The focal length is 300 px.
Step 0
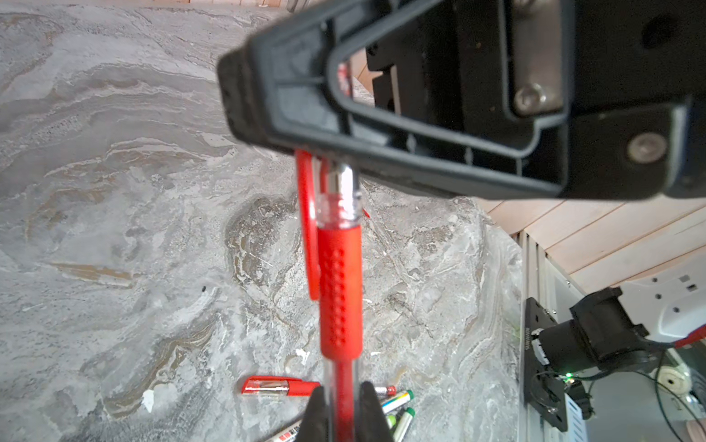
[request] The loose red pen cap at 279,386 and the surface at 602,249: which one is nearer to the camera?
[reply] The loose red pen cap at 279,386
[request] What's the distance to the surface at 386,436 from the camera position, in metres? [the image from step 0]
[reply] 0.072 m
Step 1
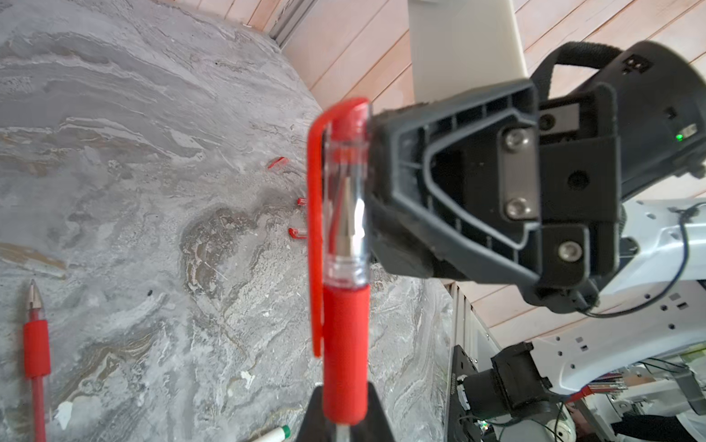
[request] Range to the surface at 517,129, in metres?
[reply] 0.099 m
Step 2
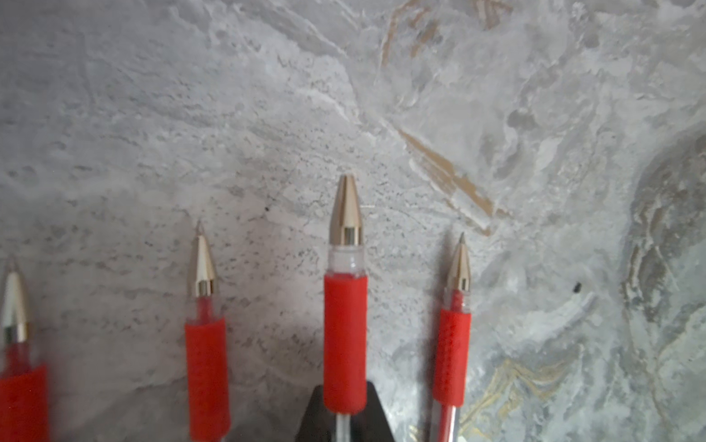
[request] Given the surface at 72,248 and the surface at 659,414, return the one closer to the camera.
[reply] The surface at 72,248
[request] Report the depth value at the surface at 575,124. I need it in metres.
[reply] 0.135 m
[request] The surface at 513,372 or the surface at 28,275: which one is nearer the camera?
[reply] The surface at 28,275
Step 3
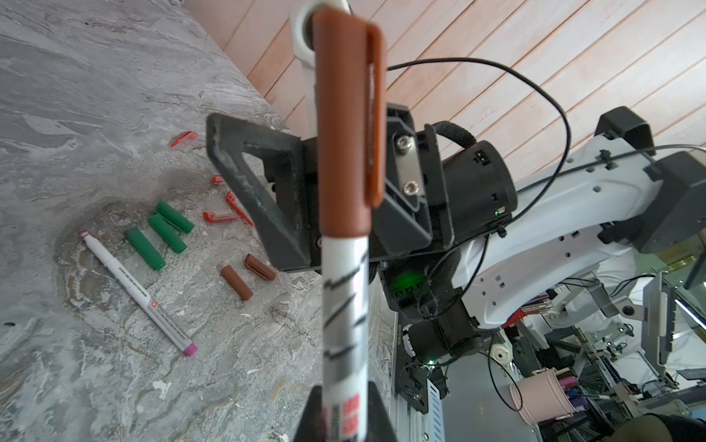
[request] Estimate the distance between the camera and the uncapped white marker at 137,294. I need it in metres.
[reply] 0.244 m
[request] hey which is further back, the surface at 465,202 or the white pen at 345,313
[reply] The surface at 465,202
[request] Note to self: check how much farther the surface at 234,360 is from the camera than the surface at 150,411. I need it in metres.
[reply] 0.068 m
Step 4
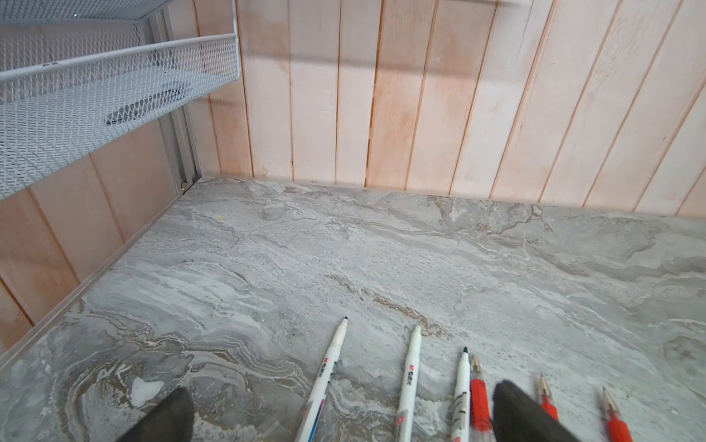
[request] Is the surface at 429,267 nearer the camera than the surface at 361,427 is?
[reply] Nope
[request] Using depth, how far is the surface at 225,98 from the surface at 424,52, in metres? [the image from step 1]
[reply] 0.373 m
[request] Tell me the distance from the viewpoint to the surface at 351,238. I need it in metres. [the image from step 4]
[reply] 0.351 m
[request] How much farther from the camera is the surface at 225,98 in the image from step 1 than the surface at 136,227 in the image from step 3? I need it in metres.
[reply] 0.138 m
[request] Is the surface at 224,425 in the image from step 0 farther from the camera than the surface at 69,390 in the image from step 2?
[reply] Yep
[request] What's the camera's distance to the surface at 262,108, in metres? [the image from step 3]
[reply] 0.593 m
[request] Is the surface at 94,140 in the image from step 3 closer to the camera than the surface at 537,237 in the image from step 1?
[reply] Nope
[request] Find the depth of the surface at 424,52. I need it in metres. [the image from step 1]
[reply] 0.124 m
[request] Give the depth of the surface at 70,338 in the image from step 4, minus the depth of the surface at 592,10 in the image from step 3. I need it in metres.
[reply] -0.326 m
